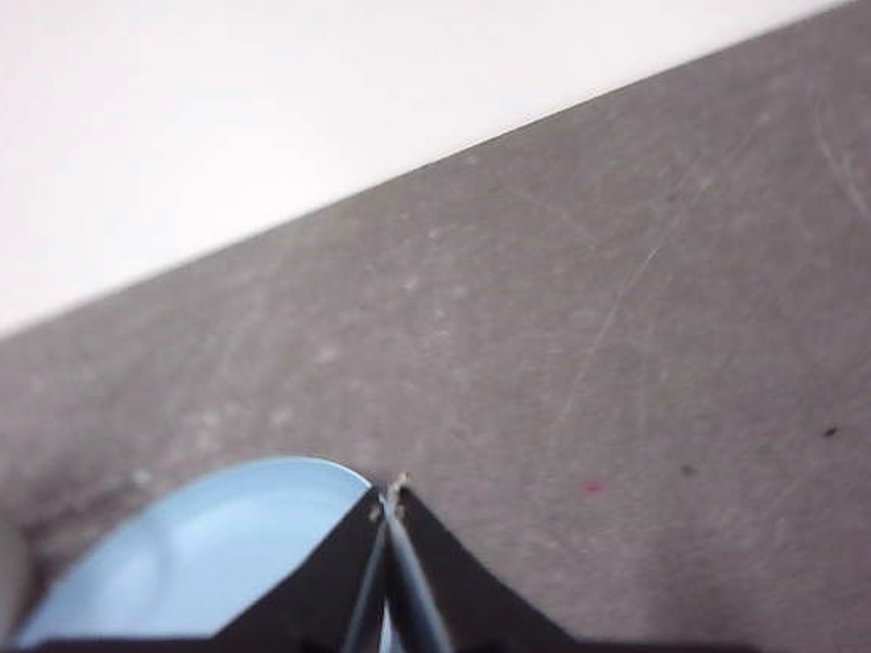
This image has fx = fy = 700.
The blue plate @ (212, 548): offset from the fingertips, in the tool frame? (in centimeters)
left by 9.0; down by 14.3; forward by 18.6

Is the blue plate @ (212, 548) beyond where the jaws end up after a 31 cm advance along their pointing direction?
nope

